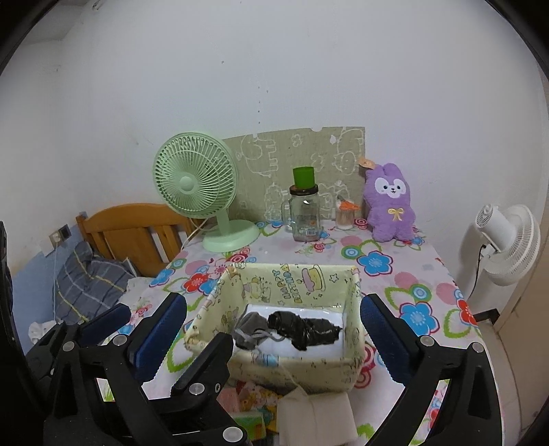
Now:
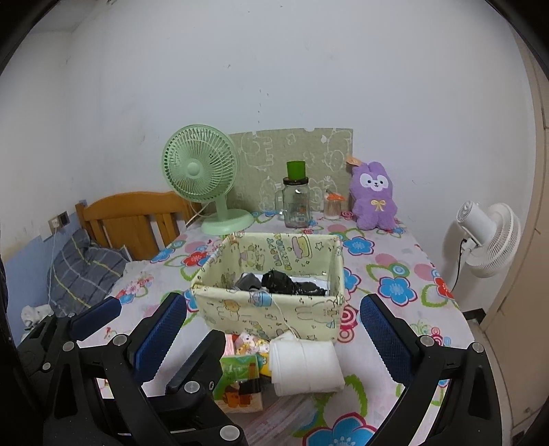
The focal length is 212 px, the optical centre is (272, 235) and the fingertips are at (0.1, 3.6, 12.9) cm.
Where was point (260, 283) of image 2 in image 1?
[266, 323]
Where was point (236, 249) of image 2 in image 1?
[238, 281]
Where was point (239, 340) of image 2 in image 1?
[244, 391]
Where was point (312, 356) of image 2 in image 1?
[323, 415]
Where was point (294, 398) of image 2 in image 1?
out of view
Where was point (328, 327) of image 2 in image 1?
[343, 382]
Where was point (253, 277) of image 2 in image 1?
[257, 318]
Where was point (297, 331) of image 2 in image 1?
[308, 385]
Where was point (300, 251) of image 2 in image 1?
[312, 283]
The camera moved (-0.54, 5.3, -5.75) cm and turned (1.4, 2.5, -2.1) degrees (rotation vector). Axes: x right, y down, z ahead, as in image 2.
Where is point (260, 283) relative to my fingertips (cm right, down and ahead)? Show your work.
In image 1: (266, 323)
Lens distortion: too large to triangulate
Estimated depth ≈ 32.9 cm
Right of the camera ≈ -2.0 cm
Down from the camera ≈ 7.6 cm
From the fingertips = (right, down, depth) - fingertips = (-2.0, 7.6, 32.9) - (0.1, 3.6, 12.9) = (-2.1, 4.0, 20.0) cm
Between the fingers? no
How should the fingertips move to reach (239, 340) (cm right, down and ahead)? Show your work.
In image 1: (244, 391)
Lens distortion: too large to triangulate
Estimated depth ≈ 25.6 cm
Right of the camera ≈ -4.5 cm
Down from the camera ≈ 14.1 cm
From the fingertips = (right, down, depth) - fingertips = (-4.5, 14.1, 25.6) - (0.1, 3.6, 12.9) = (-4.6, 10.5, 12.7) cm
Between the fingers? no
